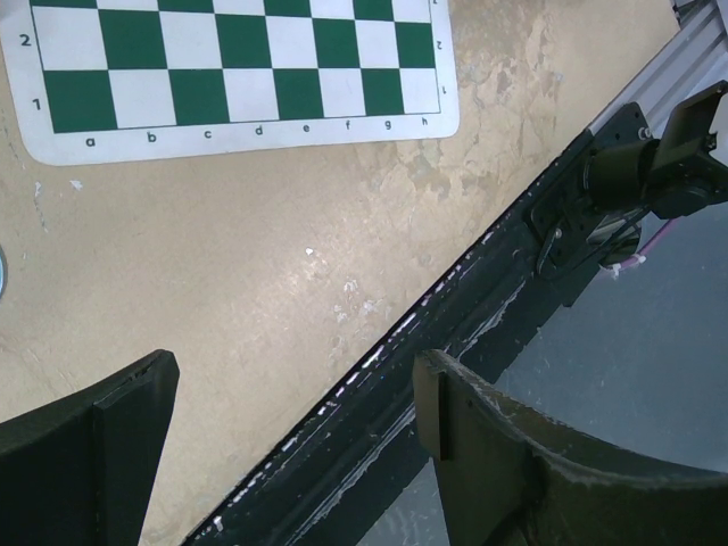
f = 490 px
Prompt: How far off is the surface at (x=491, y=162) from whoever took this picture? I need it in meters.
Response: roughly 0.462m

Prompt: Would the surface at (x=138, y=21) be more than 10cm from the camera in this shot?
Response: yes

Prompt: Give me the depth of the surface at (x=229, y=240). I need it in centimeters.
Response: roughly 34.3cm

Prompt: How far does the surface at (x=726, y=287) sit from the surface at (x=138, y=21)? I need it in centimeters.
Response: roughly 72.3cm

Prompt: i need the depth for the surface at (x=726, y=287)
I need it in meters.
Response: roughly 0.654m

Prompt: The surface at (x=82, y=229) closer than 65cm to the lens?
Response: yes

